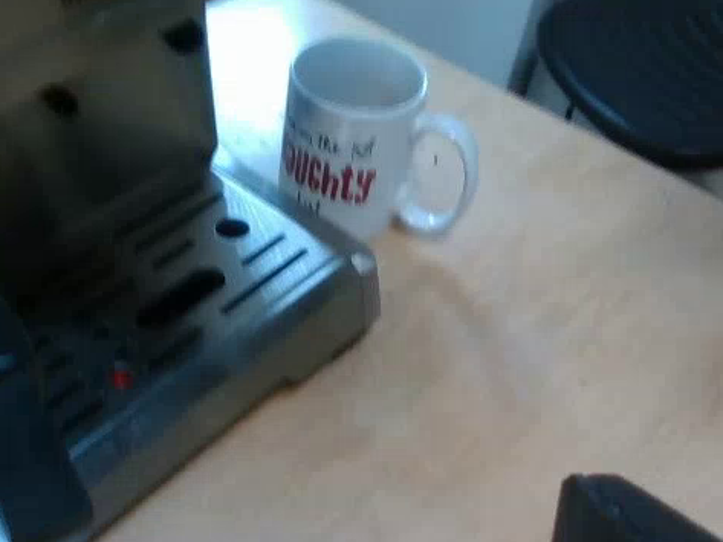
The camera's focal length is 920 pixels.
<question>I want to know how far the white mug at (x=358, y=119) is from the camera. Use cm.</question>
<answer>50.9</answer>
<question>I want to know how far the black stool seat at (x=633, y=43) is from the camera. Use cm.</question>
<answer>112.9</answer>
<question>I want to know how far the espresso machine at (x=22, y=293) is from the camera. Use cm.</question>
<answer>45.6</answer>
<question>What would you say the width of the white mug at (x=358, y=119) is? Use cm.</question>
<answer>10.9</answer>
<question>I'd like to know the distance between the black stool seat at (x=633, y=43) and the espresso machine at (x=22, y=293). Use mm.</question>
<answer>951</answer>
